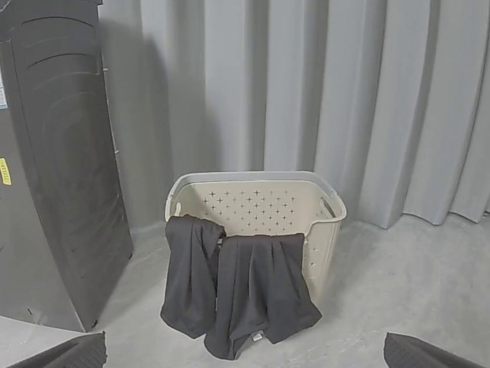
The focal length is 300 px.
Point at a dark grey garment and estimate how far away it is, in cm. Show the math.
Location: (188, 311)
Endpoints: (167, 273), (216, 279)
Span in the image = √((216 − 167)² + (279 − 273)²) = 49 px
True span ≈ 9.5 cm
Distance from the camera = focal length × true span ÷ span in the image = 300 × 9.5 ÷ 49 = 58.2 cm
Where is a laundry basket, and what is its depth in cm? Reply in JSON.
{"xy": [250, 203], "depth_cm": 82.4}
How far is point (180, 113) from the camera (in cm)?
95.6
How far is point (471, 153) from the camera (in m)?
1.042
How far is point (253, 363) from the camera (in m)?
0.651
